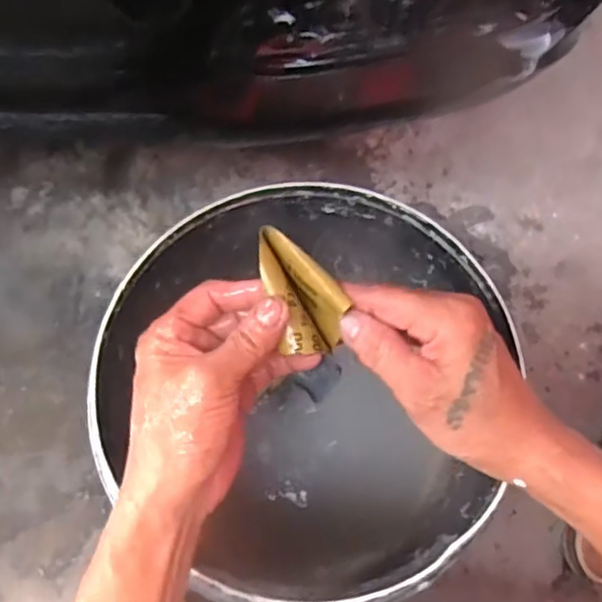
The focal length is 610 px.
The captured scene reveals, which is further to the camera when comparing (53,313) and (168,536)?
(53,313)

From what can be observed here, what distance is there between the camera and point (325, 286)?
35.0 centimetres

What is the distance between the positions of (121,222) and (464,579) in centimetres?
64.5

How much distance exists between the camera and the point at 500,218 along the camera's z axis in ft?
2.872

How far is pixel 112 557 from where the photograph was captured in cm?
29.8

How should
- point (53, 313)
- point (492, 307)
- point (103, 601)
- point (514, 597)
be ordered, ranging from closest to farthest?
point (103, 601) → point (492, 307) → point (514, 597) → point (53, 313)

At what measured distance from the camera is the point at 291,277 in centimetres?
36.7

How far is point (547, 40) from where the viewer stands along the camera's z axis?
48.2 centimetres

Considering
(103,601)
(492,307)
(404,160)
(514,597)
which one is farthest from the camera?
(404,160)

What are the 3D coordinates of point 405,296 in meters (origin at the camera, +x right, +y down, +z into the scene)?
(0.057, -0.002, 0.332)

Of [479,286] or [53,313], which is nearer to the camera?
[479,286]

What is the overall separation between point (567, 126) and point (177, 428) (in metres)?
0.822

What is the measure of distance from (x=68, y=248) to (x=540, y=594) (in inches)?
29.10

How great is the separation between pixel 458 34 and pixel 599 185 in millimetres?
530

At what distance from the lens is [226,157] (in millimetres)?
890

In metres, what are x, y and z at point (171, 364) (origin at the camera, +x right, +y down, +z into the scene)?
(-0.070, 0.034, 0.333)

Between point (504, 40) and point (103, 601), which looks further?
point (504, 40)

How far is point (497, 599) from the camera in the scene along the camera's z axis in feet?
2.352

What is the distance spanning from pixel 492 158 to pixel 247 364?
27.83 inches

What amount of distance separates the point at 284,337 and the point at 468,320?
104 millimetres

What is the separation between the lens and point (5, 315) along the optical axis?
2.638 ft

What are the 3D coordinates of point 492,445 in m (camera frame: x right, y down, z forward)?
(0.099, 0.074, 0.317)

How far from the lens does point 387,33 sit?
46.1 centimetres
